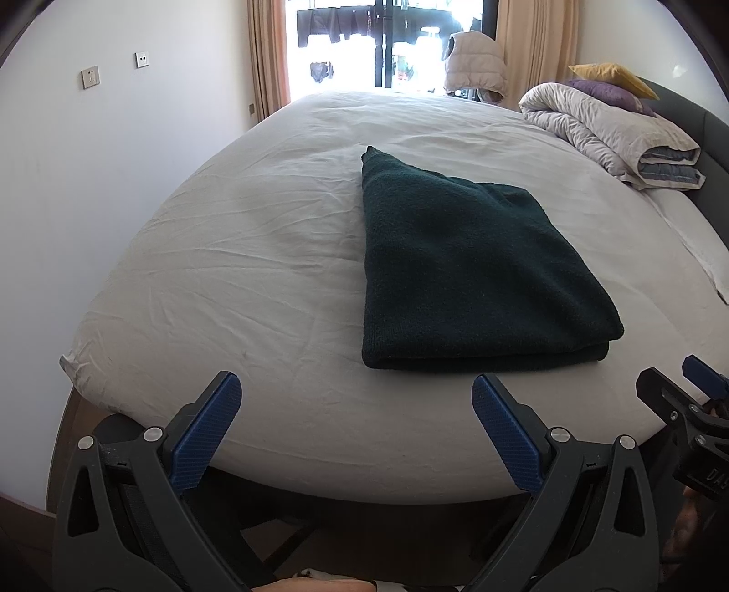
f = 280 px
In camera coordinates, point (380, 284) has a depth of 25.4 cm.
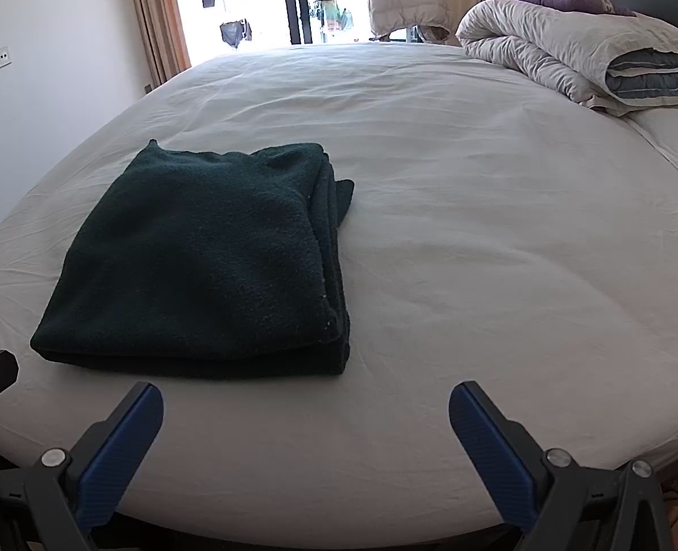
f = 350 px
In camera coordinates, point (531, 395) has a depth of 20.7 cm.
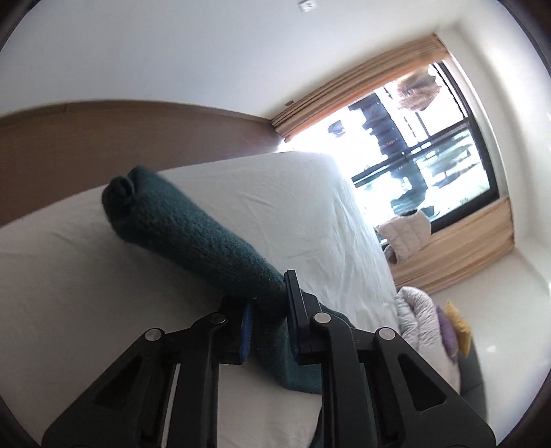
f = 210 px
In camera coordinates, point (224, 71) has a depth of 105.8 cm.
